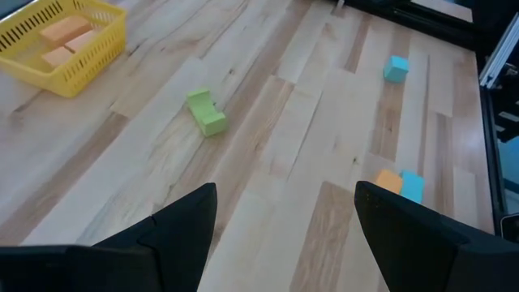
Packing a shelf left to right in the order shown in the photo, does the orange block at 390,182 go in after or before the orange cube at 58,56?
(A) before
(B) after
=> (B)
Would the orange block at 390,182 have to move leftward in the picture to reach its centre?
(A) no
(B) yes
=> (B)
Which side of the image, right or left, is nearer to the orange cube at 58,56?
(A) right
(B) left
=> (B)
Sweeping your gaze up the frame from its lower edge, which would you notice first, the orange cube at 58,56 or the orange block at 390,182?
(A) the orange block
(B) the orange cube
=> (A)
